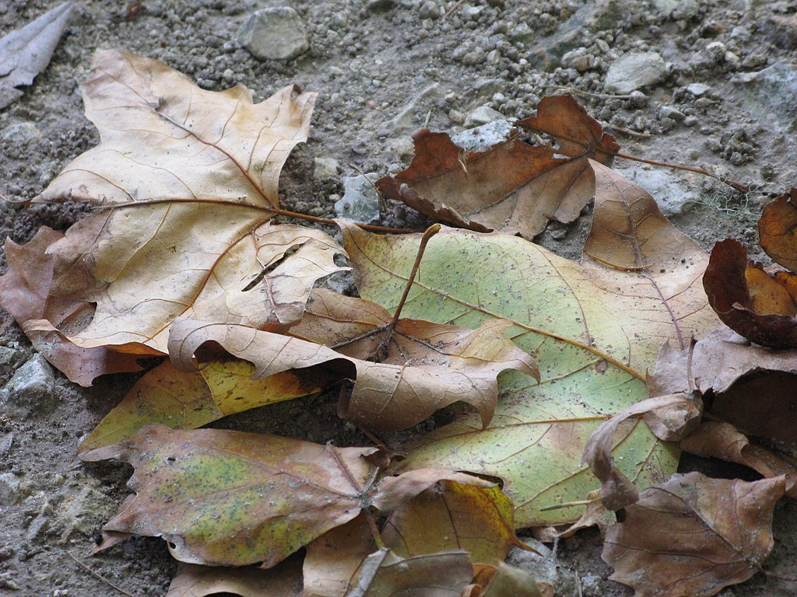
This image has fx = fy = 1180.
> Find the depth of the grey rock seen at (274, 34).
0.575 metres.
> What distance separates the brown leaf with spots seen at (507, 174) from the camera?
0.492 metres.
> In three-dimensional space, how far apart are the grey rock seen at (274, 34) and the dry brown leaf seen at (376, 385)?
0.240 metres.
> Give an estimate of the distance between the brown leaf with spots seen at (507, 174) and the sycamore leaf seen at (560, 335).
0.091 metres.
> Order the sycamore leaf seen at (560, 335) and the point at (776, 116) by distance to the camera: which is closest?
The sycamore leaf seen at (560, 335).
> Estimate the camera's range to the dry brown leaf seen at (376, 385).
0.403 metres.
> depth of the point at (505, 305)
0.438 metres.
